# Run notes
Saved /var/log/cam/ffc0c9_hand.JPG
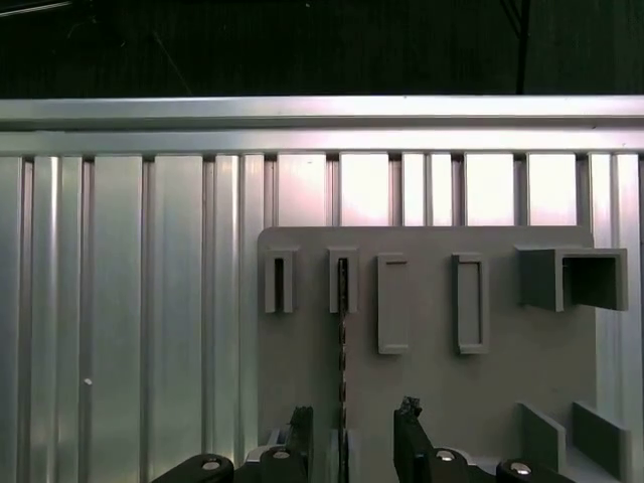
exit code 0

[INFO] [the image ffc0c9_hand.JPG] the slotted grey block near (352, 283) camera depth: 228 millimetres.
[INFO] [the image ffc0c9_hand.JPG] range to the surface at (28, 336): 252 millimetres.
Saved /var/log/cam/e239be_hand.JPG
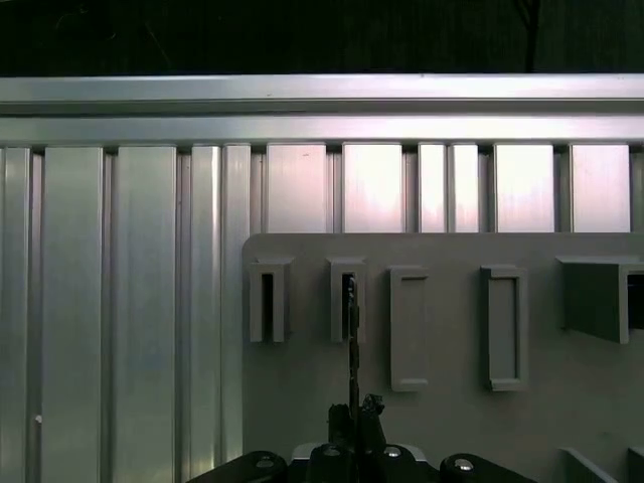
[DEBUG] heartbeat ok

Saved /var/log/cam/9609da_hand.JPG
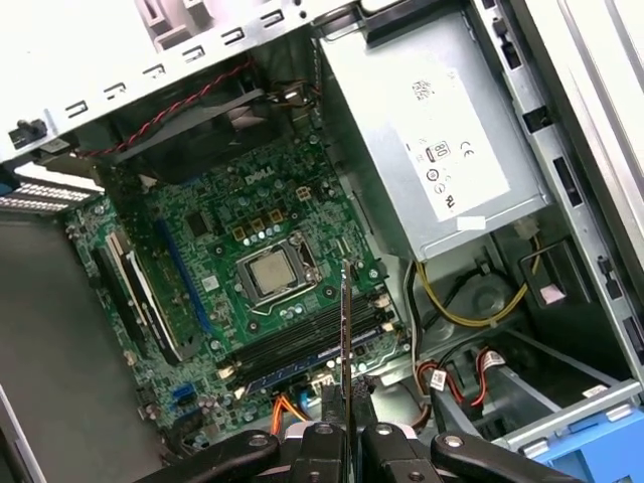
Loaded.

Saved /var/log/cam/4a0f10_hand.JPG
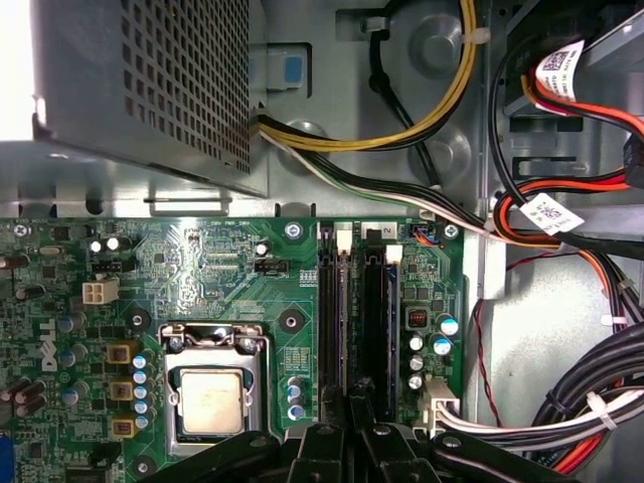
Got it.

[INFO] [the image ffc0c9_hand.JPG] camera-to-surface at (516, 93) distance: 1009 millimetres.
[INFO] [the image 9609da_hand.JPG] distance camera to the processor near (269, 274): 354 millimetres.
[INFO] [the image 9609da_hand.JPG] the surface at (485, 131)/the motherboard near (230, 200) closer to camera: The surface at (485, 131).
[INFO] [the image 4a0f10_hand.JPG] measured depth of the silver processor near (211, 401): 188 millimetres.
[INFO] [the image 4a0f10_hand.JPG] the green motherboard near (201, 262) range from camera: 190 millimetres.
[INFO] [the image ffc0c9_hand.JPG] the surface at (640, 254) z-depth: 253 millimetres.
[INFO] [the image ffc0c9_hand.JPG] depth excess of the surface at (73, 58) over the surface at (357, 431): 791 millimetres.
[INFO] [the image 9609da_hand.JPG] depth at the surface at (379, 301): 342 millimetres.
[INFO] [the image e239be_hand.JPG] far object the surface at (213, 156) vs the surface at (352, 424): The surface at (213, 156).
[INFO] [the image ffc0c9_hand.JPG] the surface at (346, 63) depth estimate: 1027 millimetres.
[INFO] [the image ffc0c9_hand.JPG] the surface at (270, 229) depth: 246 millimetres.
